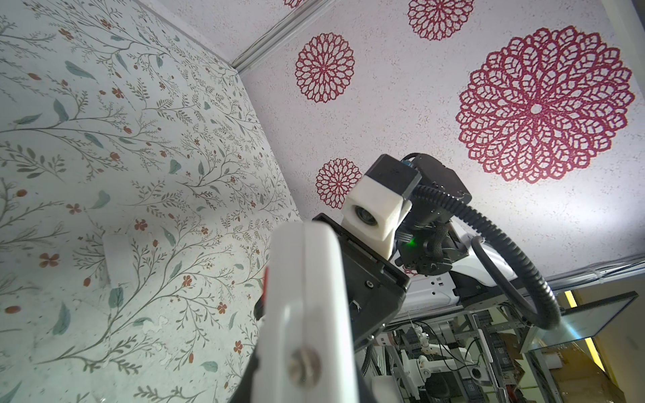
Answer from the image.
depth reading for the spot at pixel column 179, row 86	49 cm
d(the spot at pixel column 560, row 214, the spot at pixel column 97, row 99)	107 cm
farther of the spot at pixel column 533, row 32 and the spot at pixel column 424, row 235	The spot at pixel column 533, row 32
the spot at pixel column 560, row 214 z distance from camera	63 cm
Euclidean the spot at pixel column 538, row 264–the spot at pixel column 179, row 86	106 cm
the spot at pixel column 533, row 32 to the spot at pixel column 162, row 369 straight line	103 cm
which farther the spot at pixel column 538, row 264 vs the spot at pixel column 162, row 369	The spot at pixel column 538, row 264
